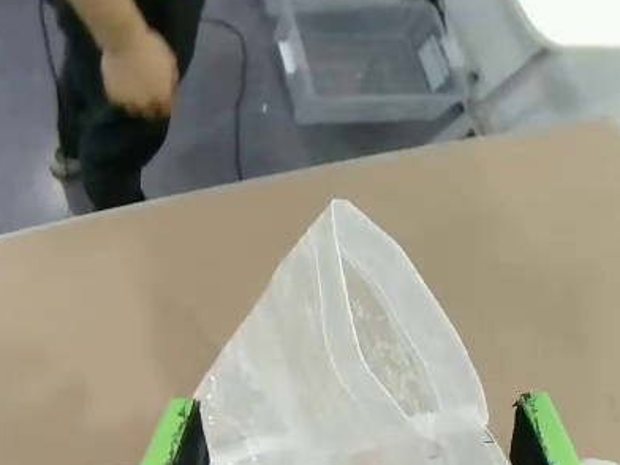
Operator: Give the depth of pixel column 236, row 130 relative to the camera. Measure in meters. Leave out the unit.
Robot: 1.42
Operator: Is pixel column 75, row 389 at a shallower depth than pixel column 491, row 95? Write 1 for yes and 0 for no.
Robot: 1
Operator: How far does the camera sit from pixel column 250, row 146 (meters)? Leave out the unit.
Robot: 1.41
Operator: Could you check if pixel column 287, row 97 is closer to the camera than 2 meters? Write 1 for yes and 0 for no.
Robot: 1
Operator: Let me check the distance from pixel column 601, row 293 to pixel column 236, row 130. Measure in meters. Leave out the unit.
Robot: 1.05
